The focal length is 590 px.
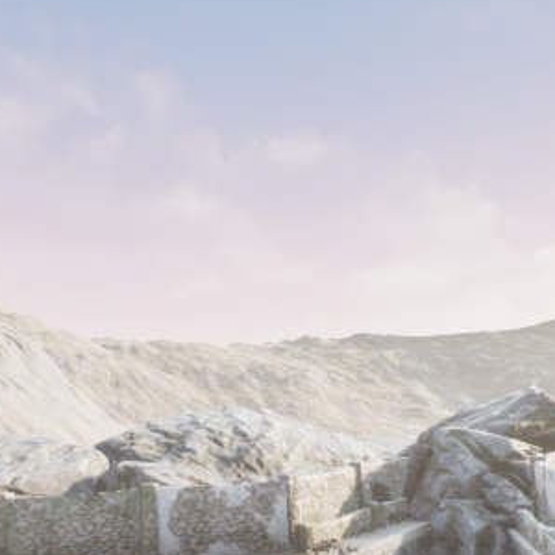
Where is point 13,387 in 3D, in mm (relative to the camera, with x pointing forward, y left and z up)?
(65591, 28707, -12831)

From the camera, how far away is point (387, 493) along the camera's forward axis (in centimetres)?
3018

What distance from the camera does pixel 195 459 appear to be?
103ft

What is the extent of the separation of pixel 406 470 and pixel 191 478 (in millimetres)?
13075

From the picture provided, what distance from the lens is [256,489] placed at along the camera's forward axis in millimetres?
24208

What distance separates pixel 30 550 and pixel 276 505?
1056 cm

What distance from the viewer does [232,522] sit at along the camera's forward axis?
2389 centimetres

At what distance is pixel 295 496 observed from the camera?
24147mm

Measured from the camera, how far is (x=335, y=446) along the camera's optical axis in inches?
1507

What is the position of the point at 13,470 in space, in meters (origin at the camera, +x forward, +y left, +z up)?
(27.41, 12.35, -9.36)

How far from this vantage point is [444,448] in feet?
98.0

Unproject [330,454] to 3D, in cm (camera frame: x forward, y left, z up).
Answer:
(3663, -347, -1169)

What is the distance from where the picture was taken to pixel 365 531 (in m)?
26.3

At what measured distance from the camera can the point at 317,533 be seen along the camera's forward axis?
77.7 ft

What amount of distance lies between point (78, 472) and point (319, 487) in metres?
11.8
